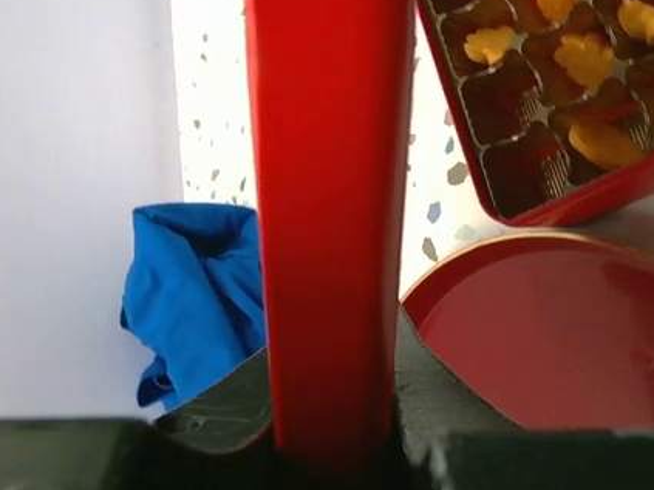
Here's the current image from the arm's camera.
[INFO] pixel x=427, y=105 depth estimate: 0.415 metres
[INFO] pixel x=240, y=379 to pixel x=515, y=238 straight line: 0.267 metres
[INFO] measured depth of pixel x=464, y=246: 0.392 metres
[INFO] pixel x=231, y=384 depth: 0.089 metres
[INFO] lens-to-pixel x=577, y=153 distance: 0.284 metres
